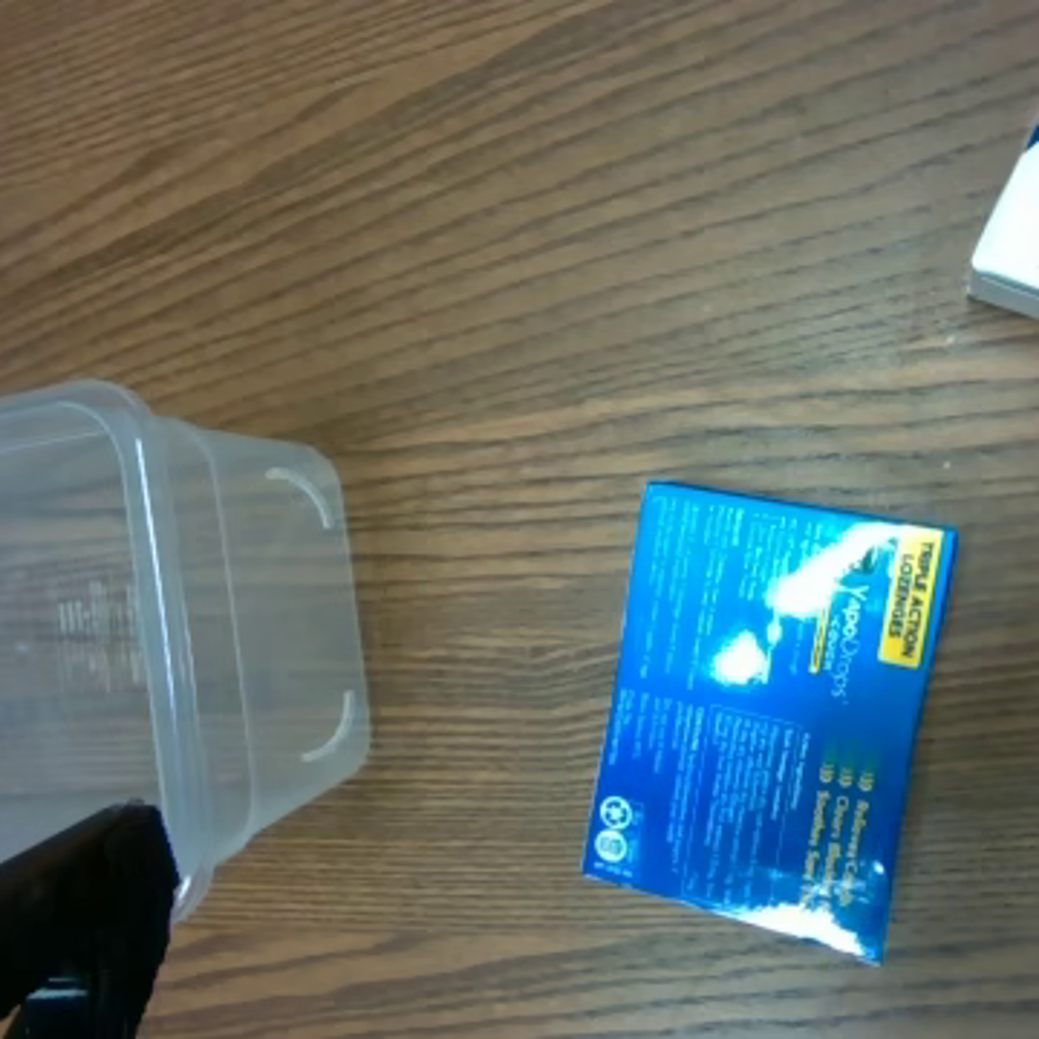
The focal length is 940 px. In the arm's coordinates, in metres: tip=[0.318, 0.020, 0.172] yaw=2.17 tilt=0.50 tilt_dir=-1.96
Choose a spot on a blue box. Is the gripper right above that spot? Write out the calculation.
Blue box: pixel (789, 593)
Where the gripper would land: (774, 641)
Offset right in the picture ~ 0.003 m
Offset up in the picture ~ 0.012 m
Picture right, in the arm's axes = (cos(yaw), sin(yaw)) = (cos(2.17), sin(2.17)) = (-0.564, 0.826)
Picture up, in the arm's axes = (-sin(yaw), cos(yaw)) = (-0.826, -0.564)
Move = offset right * picture right + offset up * picture up = 0.003 * (-0.564, 0.826) + 0.012 * (-0.826, -0.564) = (-0.012, -0.004) m
Target = tip + move = (0.318, 0.020) + (-0.012, -0.004) = (0.306, 0.016) m
Length of the move = sqrt((-0.012)**2 + (-0.004)**2) = 0.013 m
Lined up (within 0.02 m)? 0.013 < 0.02, so yes
